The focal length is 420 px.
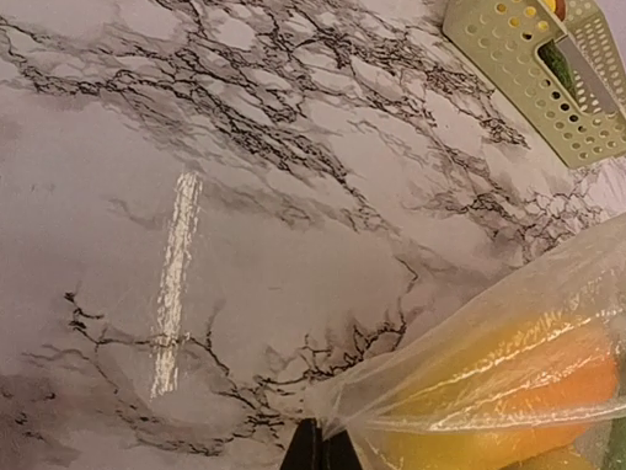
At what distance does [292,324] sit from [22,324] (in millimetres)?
103

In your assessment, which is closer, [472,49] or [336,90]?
[336,90]

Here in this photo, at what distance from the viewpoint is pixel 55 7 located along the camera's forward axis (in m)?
0.144

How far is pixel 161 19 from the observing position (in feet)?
0.560

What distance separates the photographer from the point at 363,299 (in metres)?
0.186

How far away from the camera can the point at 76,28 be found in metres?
0.148

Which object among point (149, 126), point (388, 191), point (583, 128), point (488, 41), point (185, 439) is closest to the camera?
point (185, 439)

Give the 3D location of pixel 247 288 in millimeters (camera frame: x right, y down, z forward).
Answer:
(-25, 21, 160)

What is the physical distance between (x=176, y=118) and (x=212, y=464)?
13.7cm

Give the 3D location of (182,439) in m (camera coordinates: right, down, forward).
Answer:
(-0.046, 0.073, 0.131)

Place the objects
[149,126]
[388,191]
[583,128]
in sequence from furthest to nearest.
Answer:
[583,128] → [388,191] → [149,126]

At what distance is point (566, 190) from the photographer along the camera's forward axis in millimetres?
332

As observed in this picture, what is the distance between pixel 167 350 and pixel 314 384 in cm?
6.1

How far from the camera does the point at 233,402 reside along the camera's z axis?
0.144m

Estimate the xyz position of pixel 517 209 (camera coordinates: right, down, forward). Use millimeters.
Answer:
(147, -17, 274)

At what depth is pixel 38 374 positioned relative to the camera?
11.3 centimetres

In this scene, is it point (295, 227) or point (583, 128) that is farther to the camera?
point (583, 128)

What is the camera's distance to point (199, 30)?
180 mm

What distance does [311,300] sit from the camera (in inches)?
6.80

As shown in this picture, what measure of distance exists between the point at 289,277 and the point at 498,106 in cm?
24.2

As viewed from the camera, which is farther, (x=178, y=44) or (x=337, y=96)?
(x=337, y=96)

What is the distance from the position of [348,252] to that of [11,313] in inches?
5.56

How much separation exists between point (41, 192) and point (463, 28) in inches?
11.64
